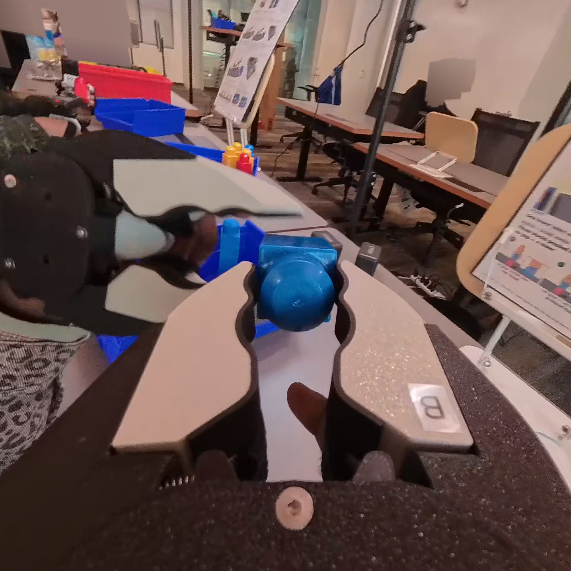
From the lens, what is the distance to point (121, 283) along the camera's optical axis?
16.4 cm

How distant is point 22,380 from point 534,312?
522 mm

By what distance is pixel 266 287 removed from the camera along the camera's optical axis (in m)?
0.115

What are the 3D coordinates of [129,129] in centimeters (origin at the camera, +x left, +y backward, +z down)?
(59.8, -127.4, -60.0)

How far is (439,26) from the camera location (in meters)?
4.523

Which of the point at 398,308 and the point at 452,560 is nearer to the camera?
the point at 452,560

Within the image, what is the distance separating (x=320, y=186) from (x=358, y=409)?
3610mm

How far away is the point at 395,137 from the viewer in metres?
2.575

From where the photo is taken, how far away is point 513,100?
3914 mm

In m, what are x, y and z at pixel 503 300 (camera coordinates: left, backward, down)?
(-0.287, -0.407, 0.020)

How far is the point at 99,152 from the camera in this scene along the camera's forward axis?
0.514 feet

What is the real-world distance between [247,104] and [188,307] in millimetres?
1104

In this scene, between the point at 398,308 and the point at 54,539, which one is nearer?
the point at 54,539

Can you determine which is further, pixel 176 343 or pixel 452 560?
pixel 176 343

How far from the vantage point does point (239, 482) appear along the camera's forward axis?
0.175ft

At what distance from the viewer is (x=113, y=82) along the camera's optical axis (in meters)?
1.547

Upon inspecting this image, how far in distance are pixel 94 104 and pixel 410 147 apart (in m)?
2.019

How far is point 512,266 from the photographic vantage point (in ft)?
1.336

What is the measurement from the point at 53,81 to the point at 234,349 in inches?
85.44

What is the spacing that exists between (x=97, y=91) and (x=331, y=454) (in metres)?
1.872

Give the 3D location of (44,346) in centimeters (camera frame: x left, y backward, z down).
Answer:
(17.2, -23.8, 4.4)
